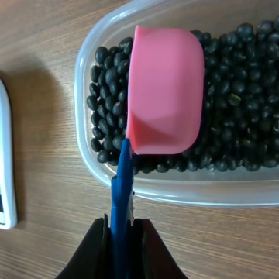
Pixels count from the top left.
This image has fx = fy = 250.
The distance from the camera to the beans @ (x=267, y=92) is 16.3 cm.
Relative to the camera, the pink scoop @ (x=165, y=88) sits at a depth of 12.1 cm.
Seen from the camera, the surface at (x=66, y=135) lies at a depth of 27.6 cm.
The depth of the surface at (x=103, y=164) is 16.3 cm.
